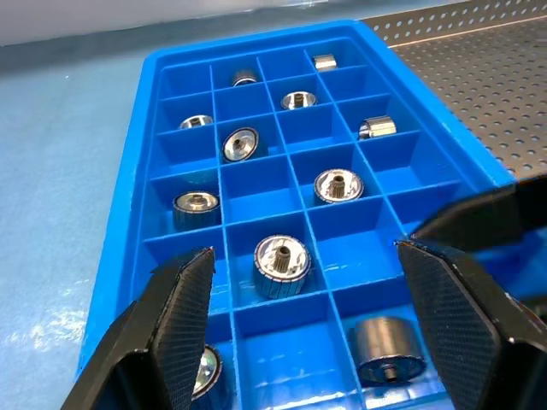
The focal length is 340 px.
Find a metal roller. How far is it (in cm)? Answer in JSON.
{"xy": [388, 352], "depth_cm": 16.3}
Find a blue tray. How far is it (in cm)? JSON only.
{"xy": [284, 348], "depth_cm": 19.6}
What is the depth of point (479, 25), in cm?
45.1
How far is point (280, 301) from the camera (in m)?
0.184
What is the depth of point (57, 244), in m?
0.286
